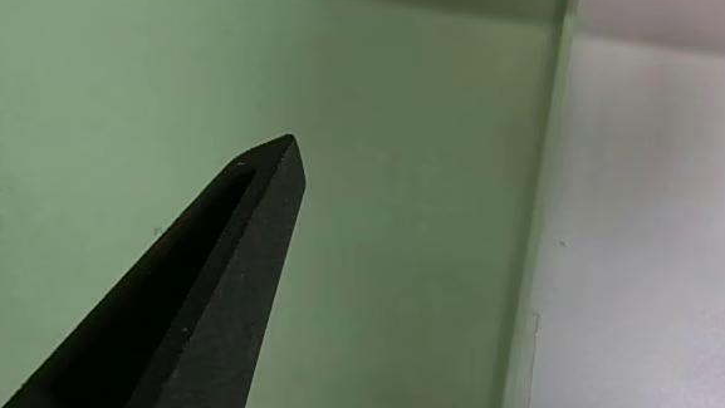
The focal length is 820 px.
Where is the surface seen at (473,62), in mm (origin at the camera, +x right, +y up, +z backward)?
(35, 44, -253)

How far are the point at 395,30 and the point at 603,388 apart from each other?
5.00 inches

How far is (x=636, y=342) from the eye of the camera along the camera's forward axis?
0.230m

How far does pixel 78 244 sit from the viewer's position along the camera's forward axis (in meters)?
0.276

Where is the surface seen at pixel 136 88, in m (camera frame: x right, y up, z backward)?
(-0.069, 0.036, -0.279)

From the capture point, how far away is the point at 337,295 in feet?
0.831

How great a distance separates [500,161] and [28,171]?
149 mm

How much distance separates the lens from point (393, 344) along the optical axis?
24.7 cm

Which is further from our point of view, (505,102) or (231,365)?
(505,102)

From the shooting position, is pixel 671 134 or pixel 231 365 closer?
pixel 231 365

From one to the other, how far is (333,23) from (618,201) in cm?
10.6

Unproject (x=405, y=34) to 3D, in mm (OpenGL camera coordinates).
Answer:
(14, 53, -260)

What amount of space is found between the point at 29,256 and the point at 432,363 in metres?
0.130

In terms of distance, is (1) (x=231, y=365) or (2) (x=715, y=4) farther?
(2) (x=715, y=4)

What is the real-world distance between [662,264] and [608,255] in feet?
0.053

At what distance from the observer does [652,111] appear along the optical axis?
9.37 inches

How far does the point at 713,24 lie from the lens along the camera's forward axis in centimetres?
23.6

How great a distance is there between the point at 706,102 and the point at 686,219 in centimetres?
3.7

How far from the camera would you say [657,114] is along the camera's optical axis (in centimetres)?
23.7

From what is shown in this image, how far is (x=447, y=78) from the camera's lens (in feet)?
0.834

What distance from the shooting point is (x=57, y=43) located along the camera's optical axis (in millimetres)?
288
